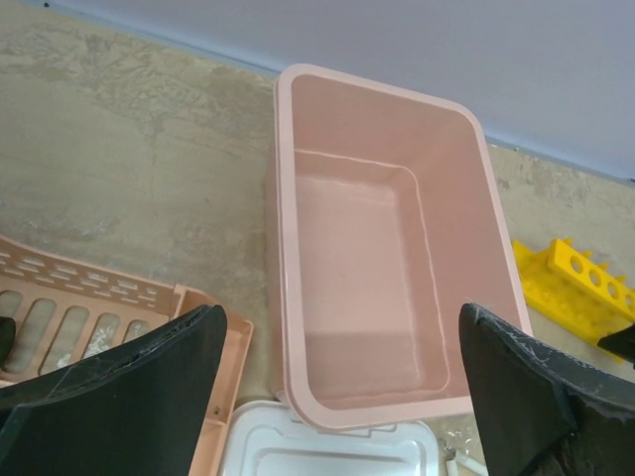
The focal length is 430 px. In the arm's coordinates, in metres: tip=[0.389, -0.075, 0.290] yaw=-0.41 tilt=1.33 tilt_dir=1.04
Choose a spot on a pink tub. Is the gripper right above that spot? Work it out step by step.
Pink tub: pixel (389, 245)
Going straight down, the gripper lands at: (223, 397)
Error right in the image: about 0.167 m
Error up in the image: about 0.182 m
Image right, in the arm's axes = (cos(yaw), sin(yaw)) = (cos(-0.41), sin(-0.41)) = (0.917, -0.399)
Image up, in the arm's axes = (-sin(yaw), cos(yaw)) = (0.399, 0.917)
Move = error right * image right + error up * image up = 0.167 * (0.917, -0.399) + 0.182 * (0.399, 0.917) = (0.226, 0.100) m
Target = tip + move = (0.389, -0.075) + (0.226, 0.100) = (0.615, 0.025) m
Distance to move = sqrt(0.226^2 + 0.100^2) = 0.247 m
Lined up (within 0.02 m)? 0.247 >= 0.02, so no
